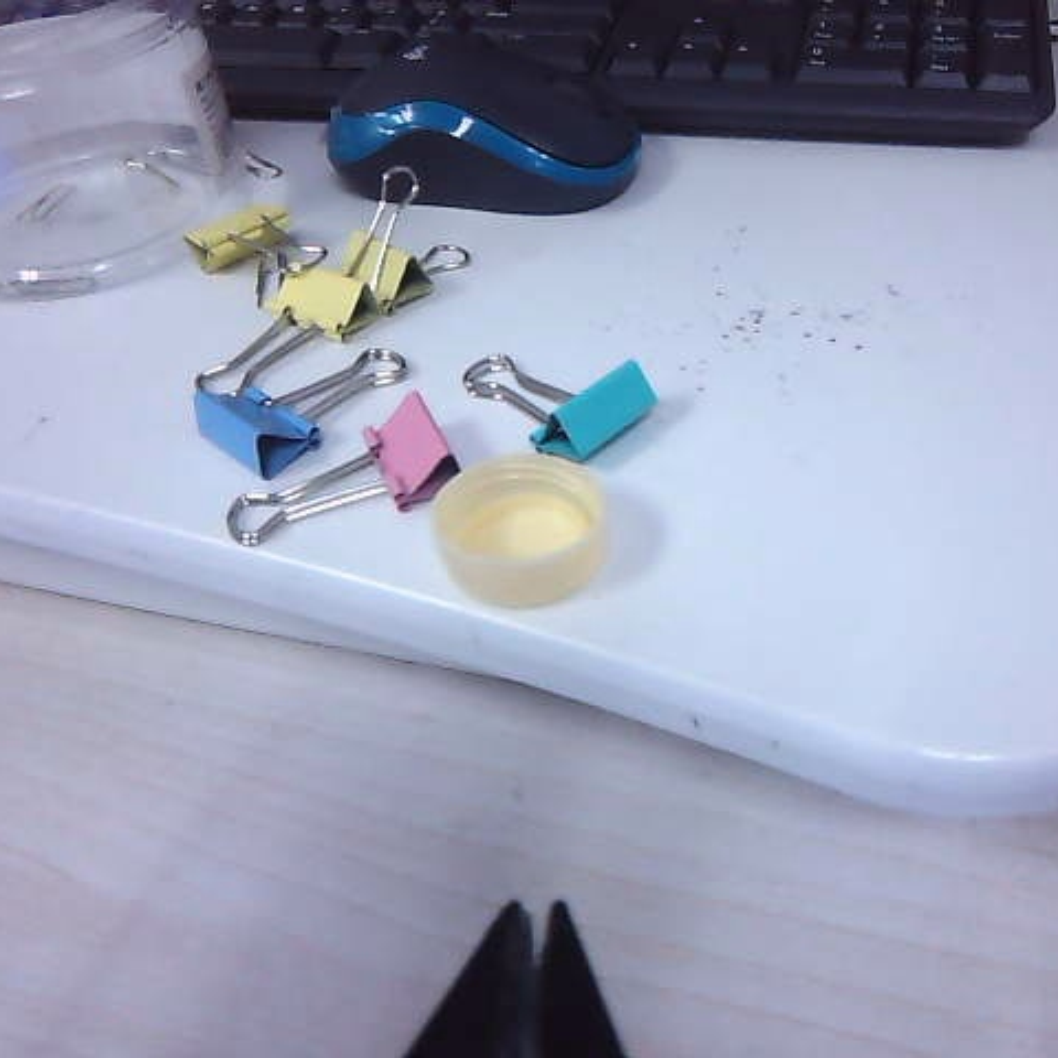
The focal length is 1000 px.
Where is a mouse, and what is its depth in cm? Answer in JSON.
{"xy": [486, 148], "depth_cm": 29.3}
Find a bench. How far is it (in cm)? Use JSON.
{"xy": [911, 463], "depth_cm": 21.7}
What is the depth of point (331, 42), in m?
0.362
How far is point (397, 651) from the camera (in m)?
0.216
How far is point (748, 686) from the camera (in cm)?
17.6
